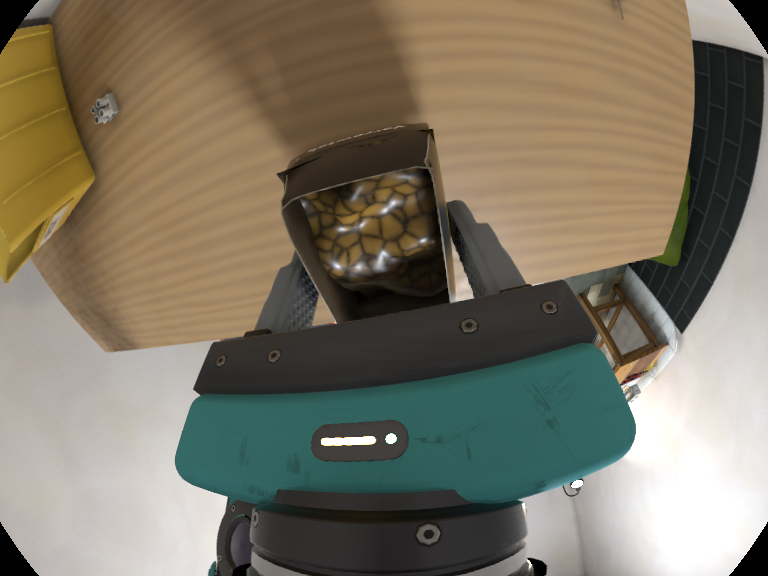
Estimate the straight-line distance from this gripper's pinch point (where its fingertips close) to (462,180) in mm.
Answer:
82

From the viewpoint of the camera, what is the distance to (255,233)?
210mm

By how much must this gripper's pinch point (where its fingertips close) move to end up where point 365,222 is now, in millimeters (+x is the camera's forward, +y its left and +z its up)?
(-9, 9, 3)

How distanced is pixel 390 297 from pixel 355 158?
0.112 m

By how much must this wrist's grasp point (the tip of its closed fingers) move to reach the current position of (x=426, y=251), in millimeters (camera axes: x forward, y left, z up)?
(2, -25, -11)

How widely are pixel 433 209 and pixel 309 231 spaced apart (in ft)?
0.209

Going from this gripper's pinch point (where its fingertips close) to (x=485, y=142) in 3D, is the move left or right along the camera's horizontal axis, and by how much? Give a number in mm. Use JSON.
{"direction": "right", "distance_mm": 72}

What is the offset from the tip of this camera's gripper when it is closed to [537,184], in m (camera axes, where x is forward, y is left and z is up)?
(0.032, -0.123, 0.050)

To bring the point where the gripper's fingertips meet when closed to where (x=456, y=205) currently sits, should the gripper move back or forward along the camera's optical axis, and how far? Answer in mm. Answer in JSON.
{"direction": "back", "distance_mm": 19}

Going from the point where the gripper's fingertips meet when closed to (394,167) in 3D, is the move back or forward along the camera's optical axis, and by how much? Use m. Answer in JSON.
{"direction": "back", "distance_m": 0.064}

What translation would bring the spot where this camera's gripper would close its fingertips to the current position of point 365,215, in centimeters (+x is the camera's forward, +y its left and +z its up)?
(-1.5, 0.9, 0.5)

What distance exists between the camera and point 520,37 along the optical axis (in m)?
0.108

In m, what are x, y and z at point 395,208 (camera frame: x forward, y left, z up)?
(0.133, -0.006, 0.040)

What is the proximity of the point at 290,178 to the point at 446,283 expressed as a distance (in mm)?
116

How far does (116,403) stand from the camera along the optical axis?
0.588m

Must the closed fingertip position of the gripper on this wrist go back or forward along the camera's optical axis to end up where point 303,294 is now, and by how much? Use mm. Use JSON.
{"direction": "back", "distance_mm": 32}

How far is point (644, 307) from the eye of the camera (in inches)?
42.51

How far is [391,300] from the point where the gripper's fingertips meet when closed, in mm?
56

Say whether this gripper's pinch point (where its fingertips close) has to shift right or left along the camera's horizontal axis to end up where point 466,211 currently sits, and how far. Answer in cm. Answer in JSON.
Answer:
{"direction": "right", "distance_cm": 4.1}

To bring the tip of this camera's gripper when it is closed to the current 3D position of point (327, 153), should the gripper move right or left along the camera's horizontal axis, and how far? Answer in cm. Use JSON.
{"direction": "left", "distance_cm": 2.3}
